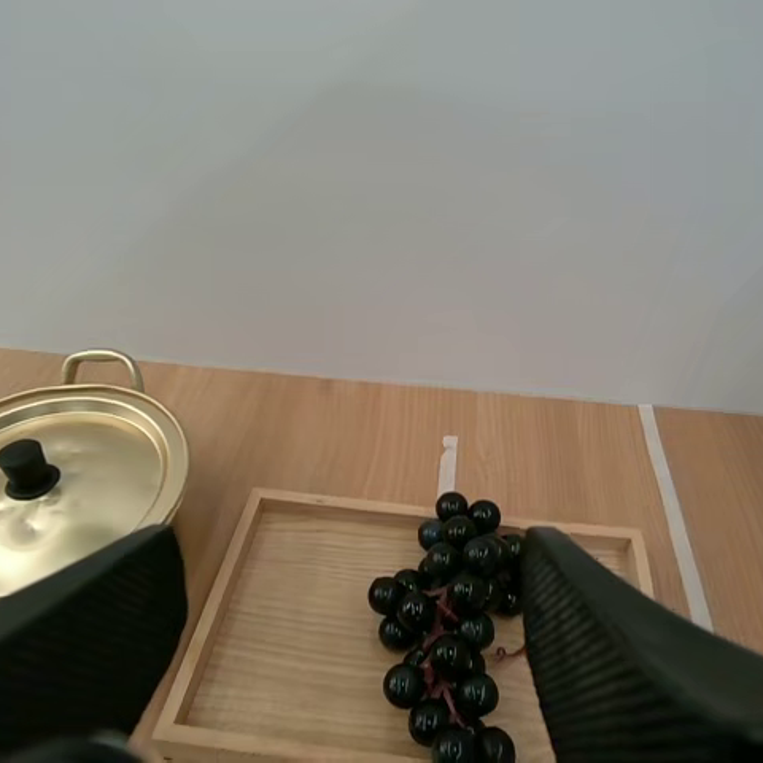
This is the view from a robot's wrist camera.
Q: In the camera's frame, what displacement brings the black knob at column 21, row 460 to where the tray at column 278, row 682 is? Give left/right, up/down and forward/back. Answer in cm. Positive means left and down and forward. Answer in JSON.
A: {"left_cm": -13.7, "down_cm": 12.2, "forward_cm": 0.6}
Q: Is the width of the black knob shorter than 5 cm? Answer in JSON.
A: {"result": true}
